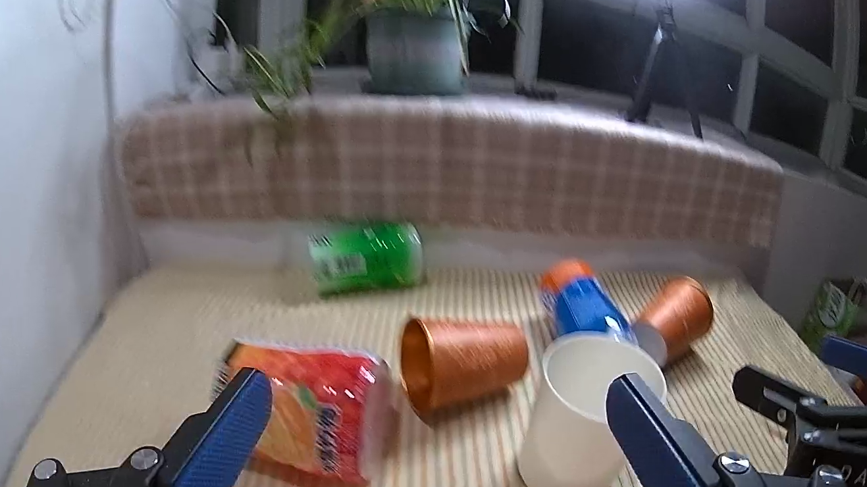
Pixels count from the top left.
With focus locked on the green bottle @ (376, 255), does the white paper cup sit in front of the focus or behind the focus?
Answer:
In front of the focus.
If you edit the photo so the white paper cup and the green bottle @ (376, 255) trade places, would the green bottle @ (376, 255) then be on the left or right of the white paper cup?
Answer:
Right.
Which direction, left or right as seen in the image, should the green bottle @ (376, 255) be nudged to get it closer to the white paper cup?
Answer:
Right.
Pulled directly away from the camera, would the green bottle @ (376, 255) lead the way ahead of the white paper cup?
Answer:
Yes.
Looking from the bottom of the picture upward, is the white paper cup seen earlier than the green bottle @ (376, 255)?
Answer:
Yes.
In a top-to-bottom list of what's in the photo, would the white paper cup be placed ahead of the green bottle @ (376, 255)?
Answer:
No.
